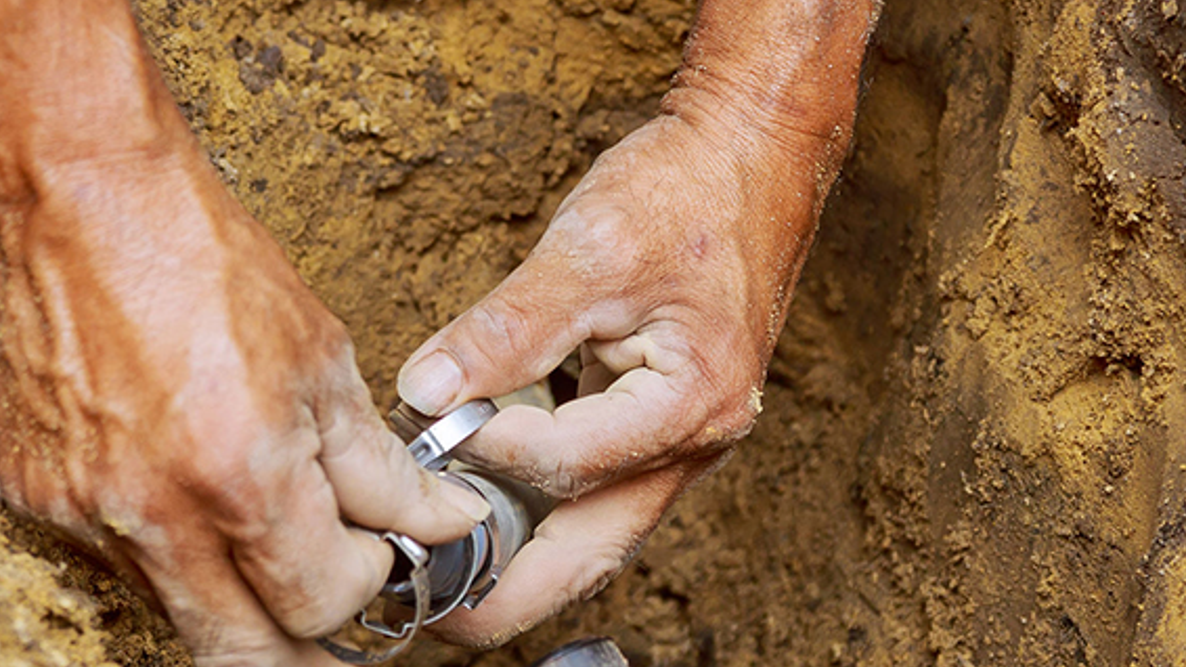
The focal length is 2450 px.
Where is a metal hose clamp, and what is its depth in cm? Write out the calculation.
Pixel: (434, 565)
Edges: (390, 659), (480, 399)
Apparent size = sqrt((480 - 390)^2 + (659 - 399)^2) = 275 px
Actual size: about 6.5 cm
Distance = focal length * actual size / apparent size = 2450 * 6.5 / 275 = 57.9 cm
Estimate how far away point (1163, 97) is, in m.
0.626
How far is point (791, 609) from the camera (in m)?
0.766
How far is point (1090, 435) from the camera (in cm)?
64.4
